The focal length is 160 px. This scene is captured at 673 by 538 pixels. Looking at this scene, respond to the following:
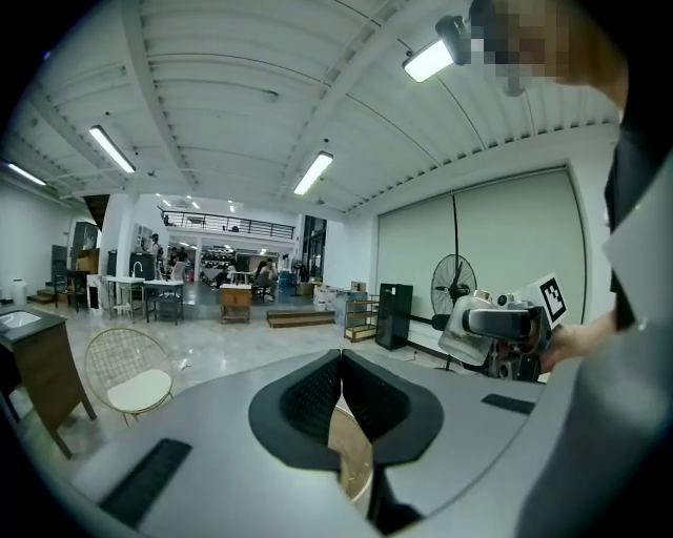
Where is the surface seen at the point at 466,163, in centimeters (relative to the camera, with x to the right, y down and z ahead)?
(178.7, -151.4, 163.1)

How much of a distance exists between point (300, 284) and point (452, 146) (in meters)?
5.581

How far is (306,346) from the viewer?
2329 millimetres

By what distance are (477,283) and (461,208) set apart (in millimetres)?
1150

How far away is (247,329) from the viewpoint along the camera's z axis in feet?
8.690

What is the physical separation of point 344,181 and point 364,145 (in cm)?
96.9

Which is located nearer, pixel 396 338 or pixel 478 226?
pixel 478 226

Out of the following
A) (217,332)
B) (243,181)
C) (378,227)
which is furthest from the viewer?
(378,227)

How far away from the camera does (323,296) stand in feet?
13.086

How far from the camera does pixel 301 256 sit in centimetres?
651.4

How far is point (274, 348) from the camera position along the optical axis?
2.123 meters

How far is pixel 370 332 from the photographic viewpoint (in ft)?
9.122

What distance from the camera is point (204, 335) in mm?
2040

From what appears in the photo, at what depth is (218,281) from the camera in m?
4.699

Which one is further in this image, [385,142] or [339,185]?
[339,185]

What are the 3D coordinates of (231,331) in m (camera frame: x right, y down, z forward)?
(-1.942, 1.107, 2.437)

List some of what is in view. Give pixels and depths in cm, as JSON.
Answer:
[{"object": "held container", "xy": [465, 334], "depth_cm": 15.7}]

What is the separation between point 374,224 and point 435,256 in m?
1.627
